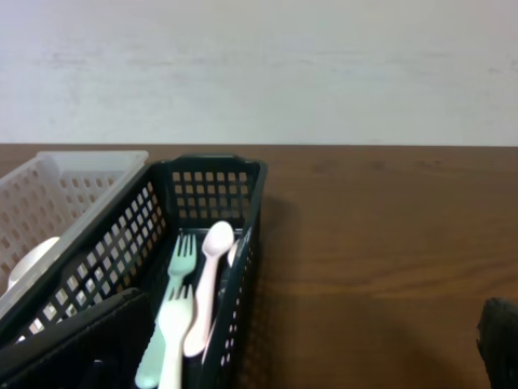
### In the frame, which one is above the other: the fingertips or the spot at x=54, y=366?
The fingertips.

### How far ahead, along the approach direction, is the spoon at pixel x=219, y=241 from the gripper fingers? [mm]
Approximately 227 mm.

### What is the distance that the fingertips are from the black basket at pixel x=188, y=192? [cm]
Approximately 31.1 cm.

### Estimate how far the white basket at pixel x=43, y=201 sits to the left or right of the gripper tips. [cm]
Left 28.1 cm.

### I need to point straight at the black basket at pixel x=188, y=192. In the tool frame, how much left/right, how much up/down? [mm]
Left 135 mm, then down 84 mm.

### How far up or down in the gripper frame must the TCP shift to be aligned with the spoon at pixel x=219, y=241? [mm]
Down 119 mm.

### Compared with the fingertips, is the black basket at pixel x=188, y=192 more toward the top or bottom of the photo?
Top.

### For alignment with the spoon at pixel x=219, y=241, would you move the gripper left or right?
Left.

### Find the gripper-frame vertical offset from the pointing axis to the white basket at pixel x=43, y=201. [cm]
Down 8.6 cm.

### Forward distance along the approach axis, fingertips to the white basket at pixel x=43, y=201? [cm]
Approximately 24.9 cm.

